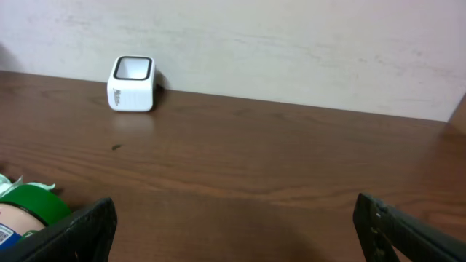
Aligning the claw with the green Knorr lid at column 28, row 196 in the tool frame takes 18.5 cm left and 7.3 cm down.
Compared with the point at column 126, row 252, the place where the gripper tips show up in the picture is higher.
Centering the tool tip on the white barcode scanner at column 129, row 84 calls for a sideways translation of 20.3 cm left.
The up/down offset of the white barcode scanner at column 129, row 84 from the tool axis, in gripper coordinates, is 4.1 cm down.
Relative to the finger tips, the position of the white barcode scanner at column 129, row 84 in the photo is higher.
